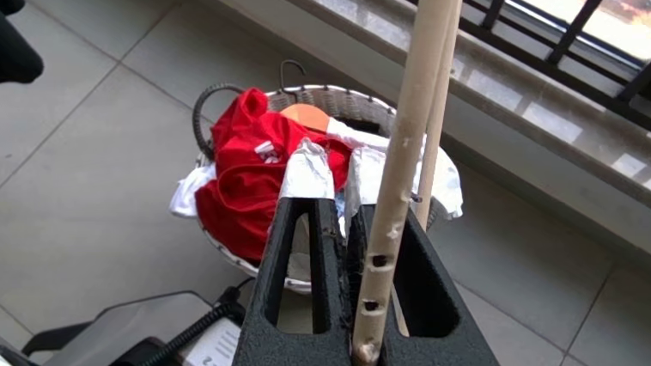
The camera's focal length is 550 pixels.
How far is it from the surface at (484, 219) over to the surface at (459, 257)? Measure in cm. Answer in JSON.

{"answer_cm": 10.0}

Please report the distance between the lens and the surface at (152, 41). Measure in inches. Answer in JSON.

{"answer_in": 54.6}

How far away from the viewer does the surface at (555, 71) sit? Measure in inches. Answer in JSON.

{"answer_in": 38.6}

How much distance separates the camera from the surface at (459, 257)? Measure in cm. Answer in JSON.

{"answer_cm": 118.8}

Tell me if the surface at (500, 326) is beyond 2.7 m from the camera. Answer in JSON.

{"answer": false}

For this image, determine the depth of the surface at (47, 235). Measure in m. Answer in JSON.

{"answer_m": 1.199}

